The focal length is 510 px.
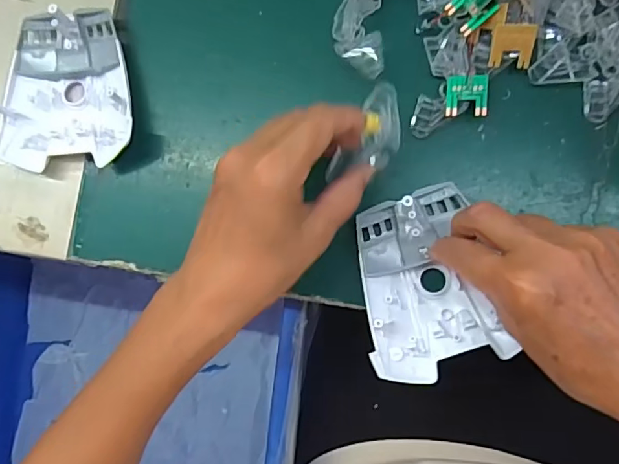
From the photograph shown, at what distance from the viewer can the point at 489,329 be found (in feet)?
1.029

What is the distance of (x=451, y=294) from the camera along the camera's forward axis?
325mm

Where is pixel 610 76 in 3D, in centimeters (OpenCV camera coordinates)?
(18.8, -9.7, 32.2)

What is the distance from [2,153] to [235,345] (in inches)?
17.96

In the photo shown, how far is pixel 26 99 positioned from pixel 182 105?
0.360 ft

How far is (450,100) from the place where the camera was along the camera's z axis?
0.325 metres

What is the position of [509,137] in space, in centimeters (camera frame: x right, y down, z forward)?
(13.0, -6.1, 33.3)

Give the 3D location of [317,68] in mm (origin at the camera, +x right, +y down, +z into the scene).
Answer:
(5, -110, 341)

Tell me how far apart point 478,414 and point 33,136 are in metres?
0.478

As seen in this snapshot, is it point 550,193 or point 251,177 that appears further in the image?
point 550,193

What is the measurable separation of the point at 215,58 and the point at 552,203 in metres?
0.246

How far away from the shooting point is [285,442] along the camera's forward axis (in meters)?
0.394

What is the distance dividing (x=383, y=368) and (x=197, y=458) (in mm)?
536

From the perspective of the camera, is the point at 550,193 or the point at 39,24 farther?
the point at 39,24

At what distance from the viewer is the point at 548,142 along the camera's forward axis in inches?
13.00

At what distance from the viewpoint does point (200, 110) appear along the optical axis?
0.359 m

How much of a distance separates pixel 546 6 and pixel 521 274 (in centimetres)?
18.2

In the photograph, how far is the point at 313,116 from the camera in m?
0.257

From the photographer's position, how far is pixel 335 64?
13.25 inches

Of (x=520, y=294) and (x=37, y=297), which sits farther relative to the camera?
(x=37, y=297)

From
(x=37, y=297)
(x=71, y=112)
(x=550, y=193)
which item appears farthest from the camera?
(x=37, y=297)

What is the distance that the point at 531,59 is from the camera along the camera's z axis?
12.82 inches

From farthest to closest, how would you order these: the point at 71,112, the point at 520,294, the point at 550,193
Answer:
1. the point at 71,112
2. the point at 550,193
3. the point at 520,294
